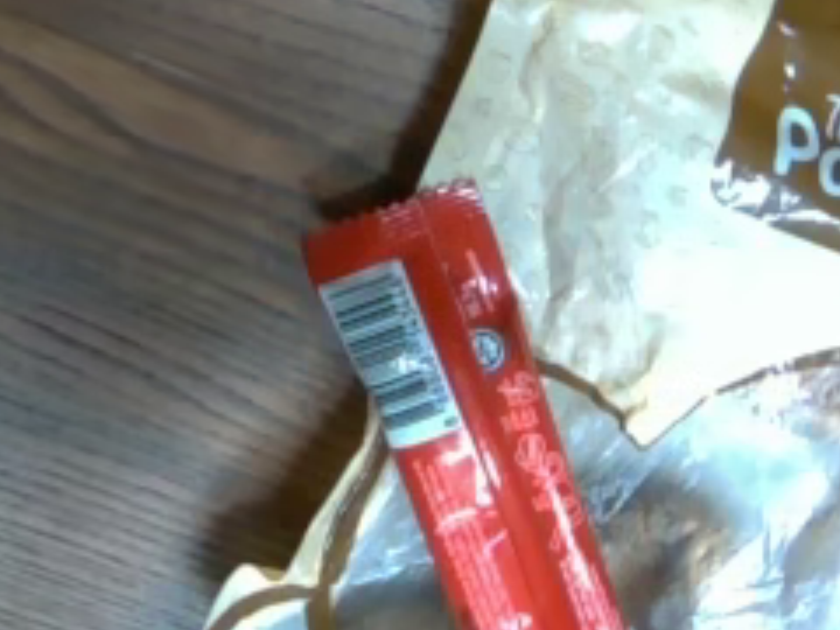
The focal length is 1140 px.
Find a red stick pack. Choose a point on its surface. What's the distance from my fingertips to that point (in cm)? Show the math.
Where the fingertips would meet: at (246, 612), depth ≈ 9.5 cm
Red stick pack: at (411, 278), depth ≈ 20.2 cm
Forward = object depth - fingertip depth = 20.2 - 9.5 = 10.7 cm
Right of the fingertips ≈ 2.8 cm
Down from the fingertips ≈ -2.2 cm
Distance = √(forward² + right² + down²) = √(10.7² + 2.8² + (-2.2)²) = 11.3 cm
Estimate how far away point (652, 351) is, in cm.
20.2
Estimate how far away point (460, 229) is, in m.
0.200
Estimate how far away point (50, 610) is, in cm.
24.4
